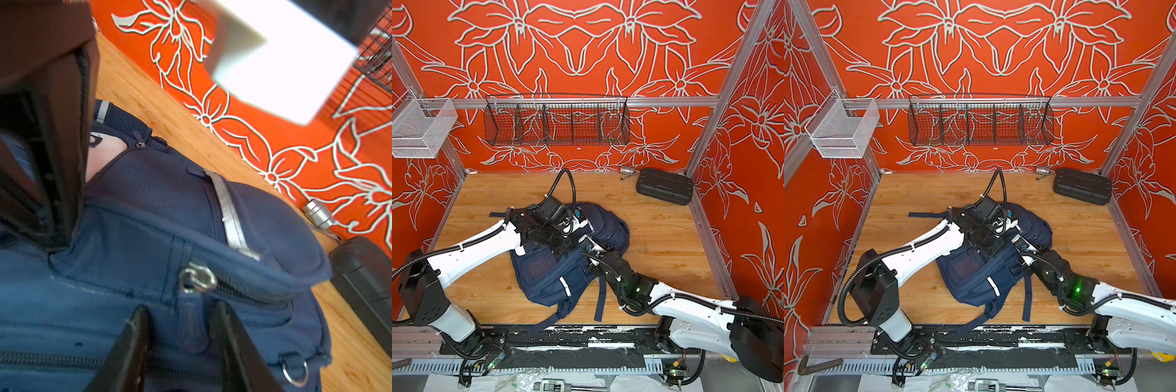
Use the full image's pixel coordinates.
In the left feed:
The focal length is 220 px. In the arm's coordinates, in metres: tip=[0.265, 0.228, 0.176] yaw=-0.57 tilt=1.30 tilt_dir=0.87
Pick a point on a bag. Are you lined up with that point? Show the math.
Bag: at (114, 305)
Spot straight below the gripper: (180, 314)
Offset right in the image ≈ -0.028 m
Offset up in the image ≈ 0.002 m
Image right, in the arm's axes = (cos(yaw), sin(yaw)) = (cos(-0.57), sin(-0.57)) = (0.842, -0.540)
Image up, in the arm's axes = (-sin(yaw), cos(yaw)) = (0.540, 0.842)
Move = offset right · image right + offset up · image up = -0.028 · (0.842, -0.540) + 0.002 · (0.540, 0.842) = (-0.022, 0.017) m
New position = tip + move = (0.265, 0.228) + (-0.022, 0.017) = (0.243, 0.245) m
Distance to move = √((-0.022)² + 0.017²) = 0.028 m
Lined up (within 0.02 m)? 0.028 ≥ 0.02, so no
